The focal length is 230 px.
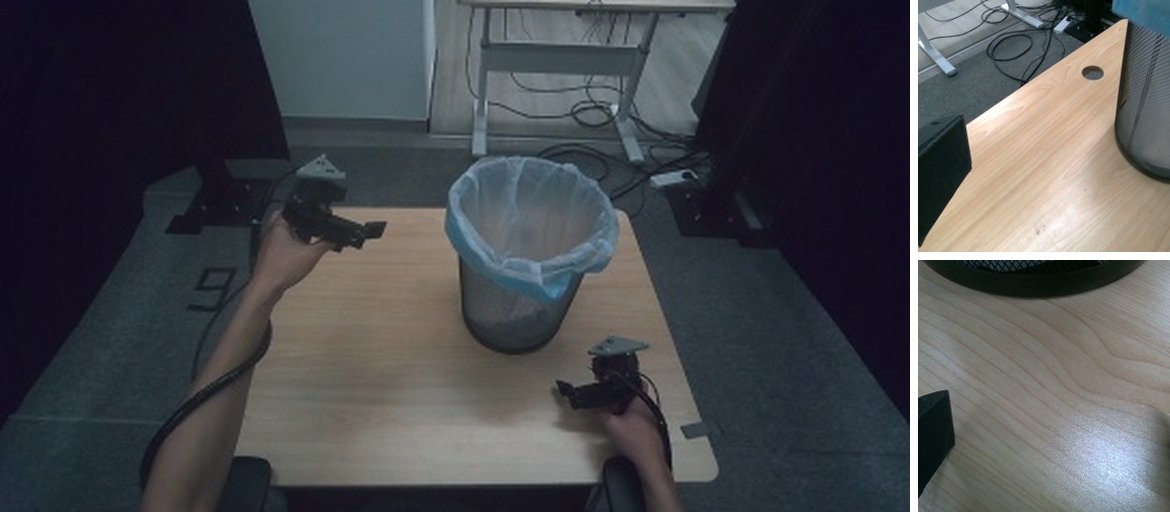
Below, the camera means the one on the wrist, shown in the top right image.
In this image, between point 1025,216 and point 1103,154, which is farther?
point 1103,154

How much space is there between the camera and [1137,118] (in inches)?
11.17

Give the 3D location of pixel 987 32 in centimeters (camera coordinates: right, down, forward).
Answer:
(-43.9, -73.7, 185.5)

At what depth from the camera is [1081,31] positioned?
5.604 ft

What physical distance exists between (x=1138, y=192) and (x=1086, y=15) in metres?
1.67

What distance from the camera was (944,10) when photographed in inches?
84.21

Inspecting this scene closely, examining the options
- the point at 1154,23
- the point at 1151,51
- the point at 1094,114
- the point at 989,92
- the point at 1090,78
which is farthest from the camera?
the point at 989,92

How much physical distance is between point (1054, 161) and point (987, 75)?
4.204ft

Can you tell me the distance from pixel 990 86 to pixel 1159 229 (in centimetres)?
132.7

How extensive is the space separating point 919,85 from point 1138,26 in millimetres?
1610

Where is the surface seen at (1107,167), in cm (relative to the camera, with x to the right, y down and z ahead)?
(10.4, 6.7, 36.2)

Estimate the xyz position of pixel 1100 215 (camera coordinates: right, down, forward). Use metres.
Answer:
(0.081, 0.129, 0.319)

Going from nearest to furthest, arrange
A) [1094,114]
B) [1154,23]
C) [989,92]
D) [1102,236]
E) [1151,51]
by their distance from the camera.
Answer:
1. [1154,23]
2. [1151,51]
3. [1102,236]
4. [1094,114]
5. [989,92]

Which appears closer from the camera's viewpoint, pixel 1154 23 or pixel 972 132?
pixel 1154 23

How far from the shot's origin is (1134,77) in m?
0.25

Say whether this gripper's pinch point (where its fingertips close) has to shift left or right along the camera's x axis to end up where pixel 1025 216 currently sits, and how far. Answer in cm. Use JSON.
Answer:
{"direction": "left", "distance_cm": 4.7}

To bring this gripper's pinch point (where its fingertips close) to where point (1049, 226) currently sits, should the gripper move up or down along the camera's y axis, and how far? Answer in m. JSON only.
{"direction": "down", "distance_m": 0.139}

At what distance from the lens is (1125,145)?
350 millimetres

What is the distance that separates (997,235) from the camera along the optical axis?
32.3cm

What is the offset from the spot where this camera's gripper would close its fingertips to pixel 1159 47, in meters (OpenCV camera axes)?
(0.082, -0.072, 0.083)

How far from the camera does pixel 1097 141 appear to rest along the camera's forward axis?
394mm

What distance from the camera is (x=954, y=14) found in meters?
2.09

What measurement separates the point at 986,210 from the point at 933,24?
2.10m

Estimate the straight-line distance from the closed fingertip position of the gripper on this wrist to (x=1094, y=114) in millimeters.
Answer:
332

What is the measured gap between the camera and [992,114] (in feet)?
1.52

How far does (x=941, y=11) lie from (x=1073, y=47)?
52.13 inches
